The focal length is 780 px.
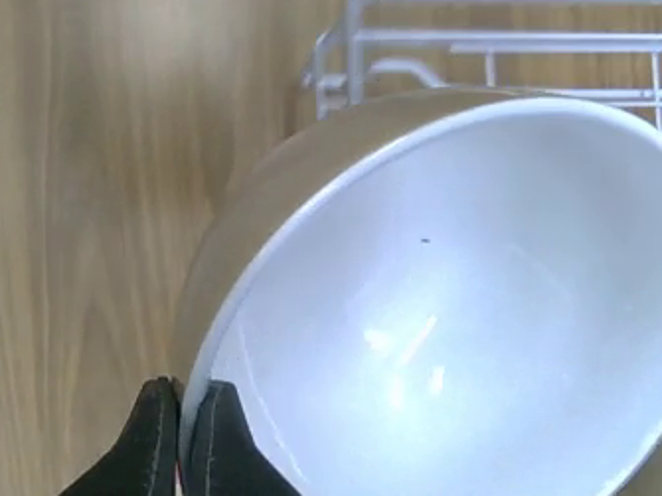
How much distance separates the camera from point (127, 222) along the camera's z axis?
37.7 cm

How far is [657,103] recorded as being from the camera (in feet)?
1.481

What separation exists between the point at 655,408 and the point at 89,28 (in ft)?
1.023

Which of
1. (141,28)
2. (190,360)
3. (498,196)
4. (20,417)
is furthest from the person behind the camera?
(141,28)

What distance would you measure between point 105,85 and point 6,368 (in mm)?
148

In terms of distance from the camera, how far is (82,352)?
1.201 feet

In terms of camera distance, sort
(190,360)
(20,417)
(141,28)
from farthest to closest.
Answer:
(141,28) → (20,417) → (190,360)

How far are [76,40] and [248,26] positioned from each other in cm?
8.7

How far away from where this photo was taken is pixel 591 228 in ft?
0.587

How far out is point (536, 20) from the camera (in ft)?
1.445

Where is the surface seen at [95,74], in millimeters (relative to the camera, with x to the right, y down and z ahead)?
(-117, -87, 380)

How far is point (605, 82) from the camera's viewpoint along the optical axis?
44.7 centimetres

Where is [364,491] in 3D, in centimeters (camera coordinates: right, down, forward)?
(0.8, 5.9, 18.6)

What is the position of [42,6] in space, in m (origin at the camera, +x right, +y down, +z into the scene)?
(-0.143, -0.120, 0.376)

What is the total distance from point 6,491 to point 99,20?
23.6 centimetres

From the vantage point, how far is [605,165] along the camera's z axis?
6.41 inches

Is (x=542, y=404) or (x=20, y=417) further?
(x=20, y=417)

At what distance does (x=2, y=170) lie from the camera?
0.364 metres

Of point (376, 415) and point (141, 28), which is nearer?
point (376, 415)

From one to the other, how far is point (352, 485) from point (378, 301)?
0.150ft

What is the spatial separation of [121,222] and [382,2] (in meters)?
0.178

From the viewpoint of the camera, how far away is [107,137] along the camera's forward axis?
378mm

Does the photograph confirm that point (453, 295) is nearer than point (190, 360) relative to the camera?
No
